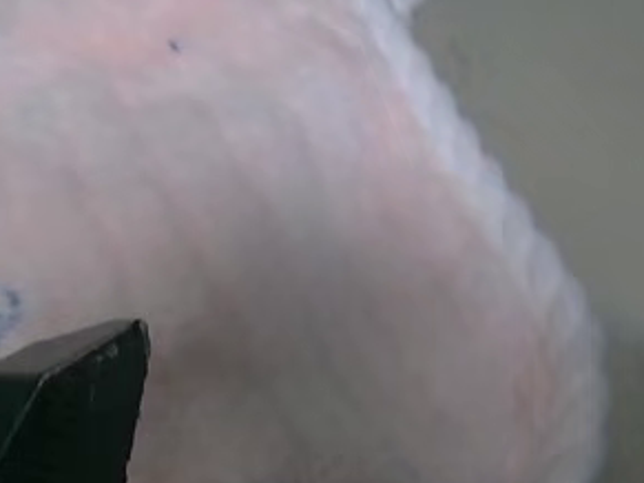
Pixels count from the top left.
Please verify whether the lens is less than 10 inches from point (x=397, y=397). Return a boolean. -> True
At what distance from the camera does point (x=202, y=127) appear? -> Approximately 6.5 inches.
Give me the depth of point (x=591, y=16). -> 7.0 inches.
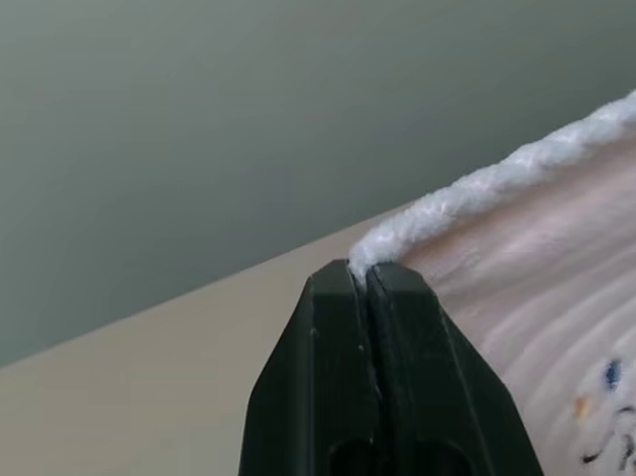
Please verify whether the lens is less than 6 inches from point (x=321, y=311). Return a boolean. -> True
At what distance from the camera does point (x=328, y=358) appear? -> Approximately 2.7 inches.
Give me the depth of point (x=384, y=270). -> 3.4 inches.
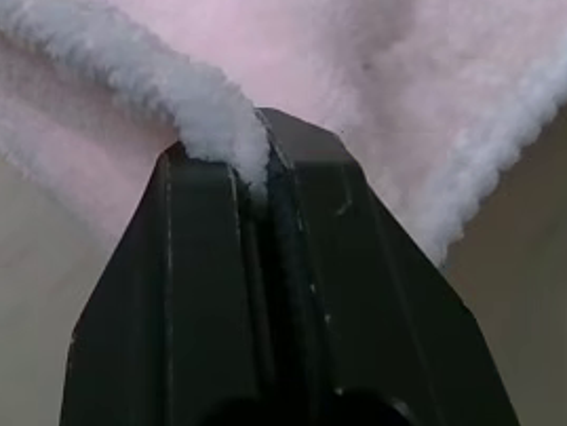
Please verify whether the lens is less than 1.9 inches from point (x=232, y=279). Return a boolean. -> False
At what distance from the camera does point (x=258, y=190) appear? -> Approximately 3.1 inches.
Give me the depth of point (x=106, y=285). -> 2.7 inches.
